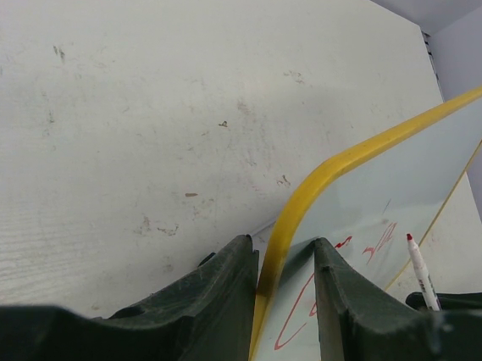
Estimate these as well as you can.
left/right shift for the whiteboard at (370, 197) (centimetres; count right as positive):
4
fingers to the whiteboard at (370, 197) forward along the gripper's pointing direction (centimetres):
3
